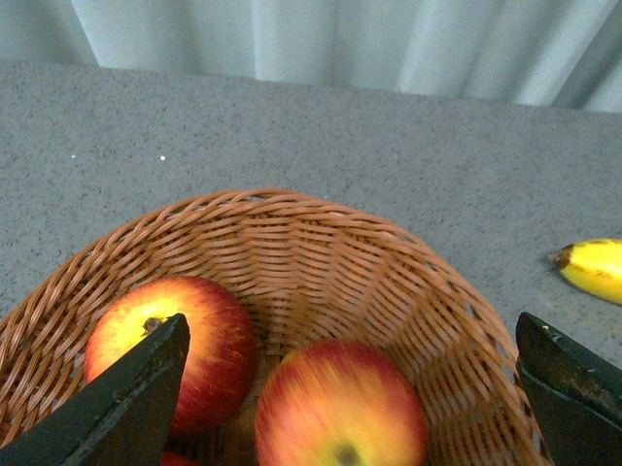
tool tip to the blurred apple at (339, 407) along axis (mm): 10
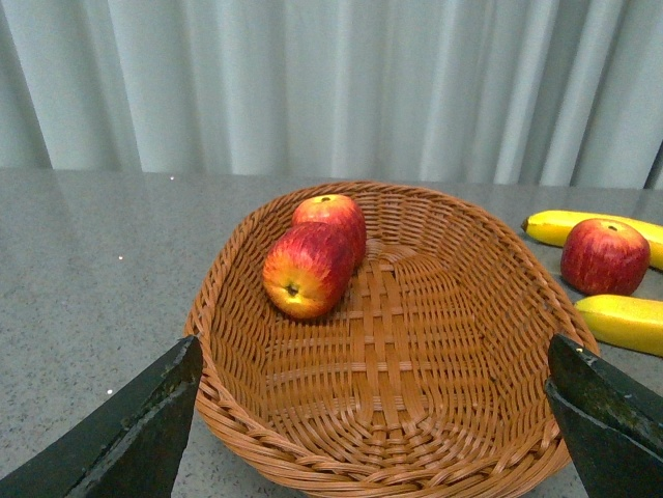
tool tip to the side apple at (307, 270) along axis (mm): 172
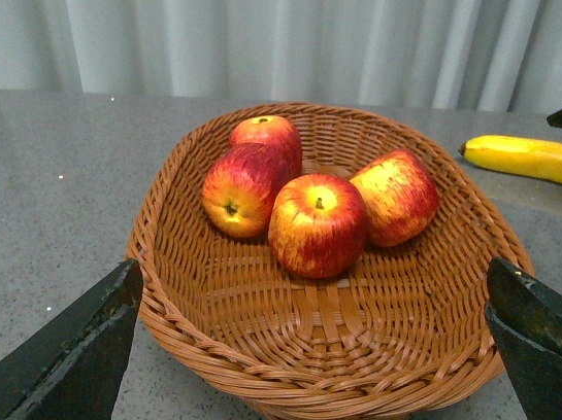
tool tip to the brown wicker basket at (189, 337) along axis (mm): 46
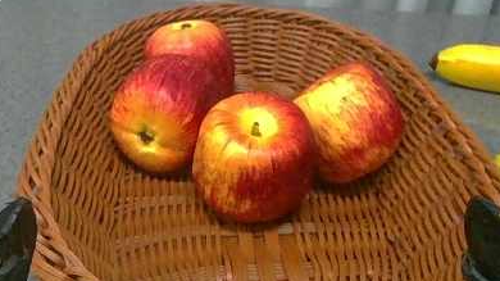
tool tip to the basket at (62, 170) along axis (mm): 131
